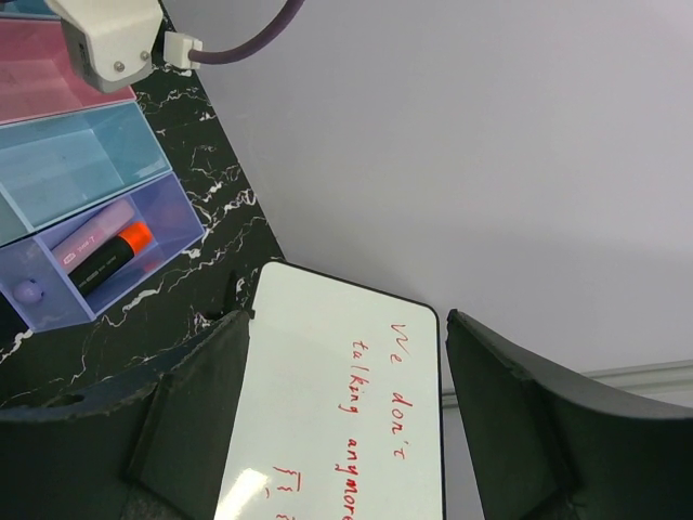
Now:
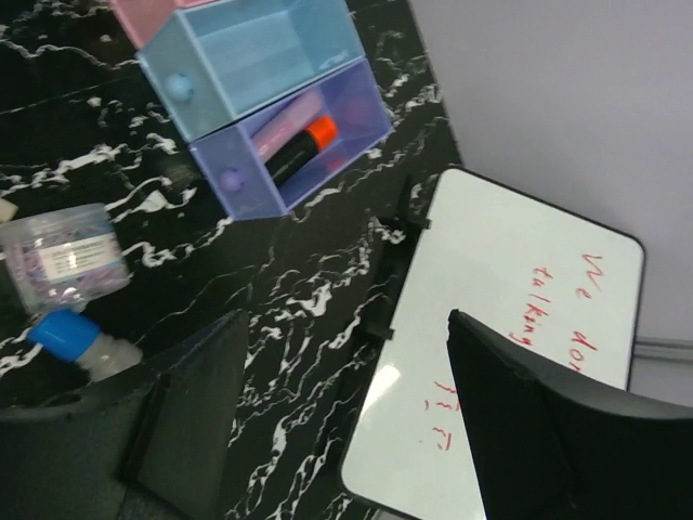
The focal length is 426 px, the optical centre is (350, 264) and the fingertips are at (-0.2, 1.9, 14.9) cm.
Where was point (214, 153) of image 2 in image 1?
[7, 266]
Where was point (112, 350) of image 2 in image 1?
out of view
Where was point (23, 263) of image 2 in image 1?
out of view
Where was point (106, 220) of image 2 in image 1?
out of view
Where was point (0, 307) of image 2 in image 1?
out of view
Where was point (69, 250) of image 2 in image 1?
out of view
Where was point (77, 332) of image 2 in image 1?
out of view
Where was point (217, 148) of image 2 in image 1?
[10, 261]
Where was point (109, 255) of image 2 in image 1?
out of view
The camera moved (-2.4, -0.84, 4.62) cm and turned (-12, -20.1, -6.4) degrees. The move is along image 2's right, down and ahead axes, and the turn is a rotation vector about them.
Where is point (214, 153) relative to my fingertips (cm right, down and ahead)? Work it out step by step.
Same point in image 1: (7, 266)
Lens distortion: small
With the camera's turn undone = (7, 266) rotated by (12, 20.1, 6.4) degrees = (206, 158)
Shift in x = 206 - 214 = -8 px, too small to triangulate
Depth ≈ 33.2 cm
Right of the camera = (x - centre x) * depth / focal length = (214 - 350) * 33.2 / 426 = -10.6 cm
Down from the camera = (y - centre y) * depth / focal length = (153 - 264) * 33.2 / 426 = -8.7 cm
From the fingertips = (right, down, depth) - fingertips = (-10.6, -8.7, 33.2) - (-0.2, 1.9, 14.9) = (-10.4, -10.6, 18.3) cm
Would the fingertips close on that exact spot? no
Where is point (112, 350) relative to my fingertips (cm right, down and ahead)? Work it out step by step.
Same point in image 1: out of view, so can't triangulate
Depth ≈ 28.3 cm
Right of the camera ≈ -16.1 cm
Down from the camera ≈ 5.8 cm
From the fingertips = (right, down, depth) - fingertips = (-16.1, 5.8, 28.3) - (-0.2, 1.9, 14.9) = (-15.9, 3.9, 13.4) cm
Would the fingertips close on that exact spot? no
